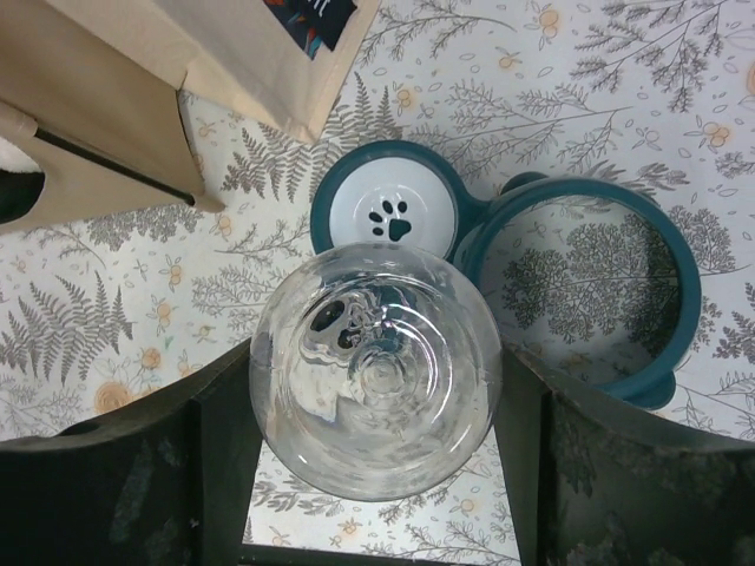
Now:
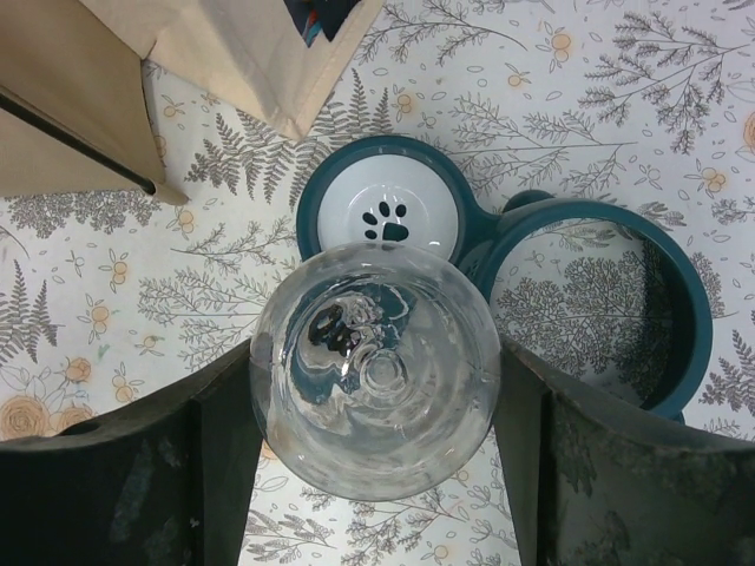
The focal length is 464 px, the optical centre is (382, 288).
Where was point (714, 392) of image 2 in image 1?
[728, 346]
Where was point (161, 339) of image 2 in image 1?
[212, 328]
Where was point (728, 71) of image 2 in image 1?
[726, 21]
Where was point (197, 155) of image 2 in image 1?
[229, 166]
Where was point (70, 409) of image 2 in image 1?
[147, 392]
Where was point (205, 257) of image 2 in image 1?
[243, 255]
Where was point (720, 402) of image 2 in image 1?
[735, 356]
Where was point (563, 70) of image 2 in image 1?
[552, 45]
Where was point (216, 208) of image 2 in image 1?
[248, 211]
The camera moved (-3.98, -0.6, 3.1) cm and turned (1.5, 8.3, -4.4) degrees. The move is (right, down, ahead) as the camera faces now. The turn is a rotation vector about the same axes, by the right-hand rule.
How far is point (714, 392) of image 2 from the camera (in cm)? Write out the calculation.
In image 1: (728, 346)
Lens distortion: small
Corrected for the turn = (728, 346) rotated by (-1.5, -8.3, 4.4) degrees = (629, 374)
Parallax in x = 629 - 714 = -85 px
Pixels from centre = 629 - 382 = 247 px
Depth = (focal length * move right - pixels from centre * move ahead) / parallax = (464 * (-3.98) - 247 * 3.1) / (-85) = (-1846.72 - 765.7) / (-85) = -2612.42 / (-85) = 30.7 cm
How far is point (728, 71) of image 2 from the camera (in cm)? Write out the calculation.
In image 1: (726, 21)
Lens distortion: small
Corrected for the turn = (726, 21) rotated by (-1.5, -8.3, 4.4) degrees = (644, 82)
Parallax in x = 644 - 728 = -84 px
Pixels from centre = 644 - 382 = 262 px
Depth = (focal length * move right - pixels from centre * move ahead) / parallax = (464 * (-3.98) - 262 * 3.1) / (-84) = (-1846.72 - 812.2) / (-84) = -2658.92 / (-84) = 31.7 cm
